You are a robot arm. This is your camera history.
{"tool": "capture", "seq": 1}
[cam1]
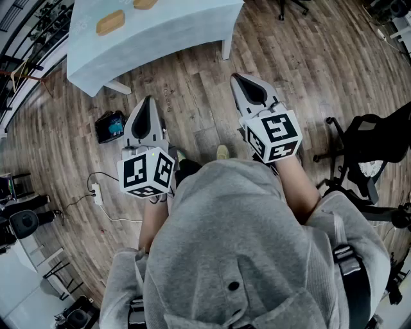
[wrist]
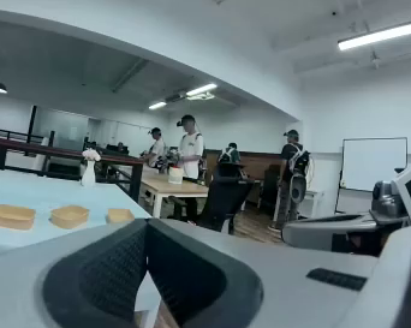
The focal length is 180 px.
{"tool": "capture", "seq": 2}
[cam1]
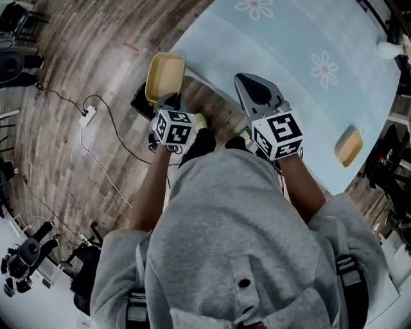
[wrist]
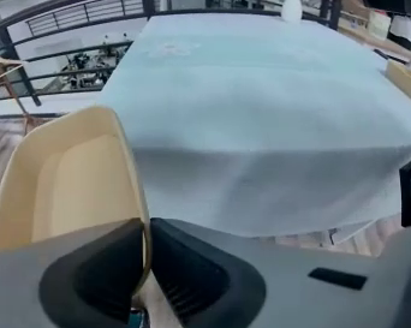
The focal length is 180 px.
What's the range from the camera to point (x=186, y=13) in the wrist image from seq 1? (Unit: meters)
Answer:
1.88 m from the camera.
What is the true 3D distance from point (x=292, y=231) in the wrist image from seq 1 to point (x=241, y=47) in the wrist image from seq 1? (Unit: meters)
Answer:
The distance is about 3.11 m.
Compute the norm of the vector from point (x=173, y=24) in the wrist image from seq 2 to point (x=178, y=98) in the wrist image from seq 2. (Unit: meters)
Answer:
I get 0.59 m.
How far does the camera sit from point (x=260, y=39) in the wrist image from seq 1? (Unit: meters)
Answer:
2.99 m from the camera.
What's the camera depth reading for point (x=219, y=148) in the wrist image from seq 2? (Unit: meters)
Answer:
I'd say 0.20 m.
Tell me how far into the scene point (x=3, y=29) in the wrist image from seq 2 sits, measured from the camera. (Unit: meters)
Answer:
The depth is 0.56 m.
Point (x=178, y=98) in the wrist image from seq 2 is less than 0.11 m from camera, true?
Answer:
no
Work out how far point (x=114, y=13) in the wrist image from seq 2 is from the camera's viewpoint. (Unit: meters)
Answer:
Close to 4.51 m.
